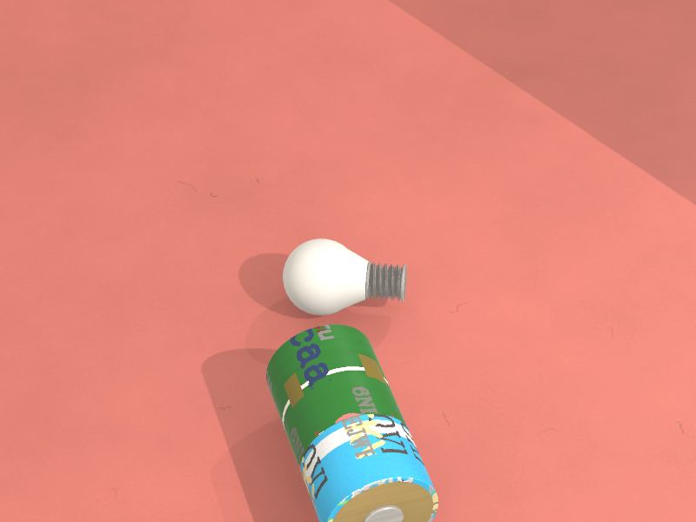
Let me know the depth of the battery at (348, 430). [meters] -> Around 0.535 m.
Is distance camera to the bulb at (337, 277) smaller than 1 m? -> Yes
Checking: how far is point (97, 299) from the bulb at (337, 277) in meters? -> Roughly 0.080 m.
How far apart are the battery at (348, 430) and point (411, 489) in real space, point to point in meters? -> The distance is about 0.024 m.
I'd like the distance from the camera to point (97, 299). [meters] -> Estimated at 0.619 m.
